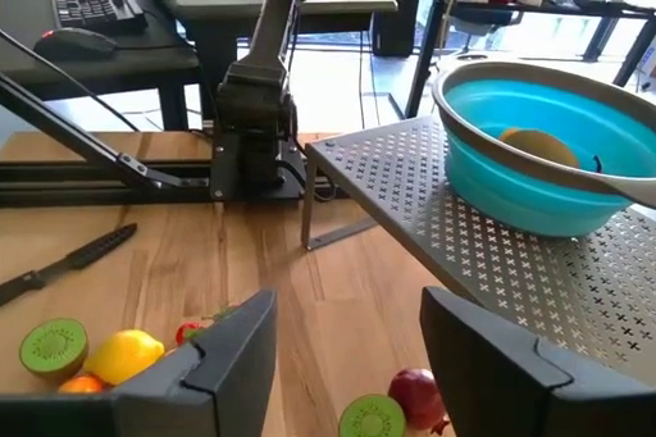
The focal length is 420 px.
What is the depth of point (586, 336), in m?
0.256
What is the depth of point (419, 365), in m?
0.385
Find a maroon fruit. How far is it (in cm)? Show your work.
Location: (417, 390)
Edges: (405, 370), (427, 428)
Size in pixels = √((427 − 405)² + (428 − 370)²) = 62 px
Physical size ≈ 4.7 cm
Distance = focal length × physical size ÷ size in pixels = 420 × 4.7 ÷ 62 = 31.8 cm
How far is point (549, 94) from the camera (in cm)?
39.5
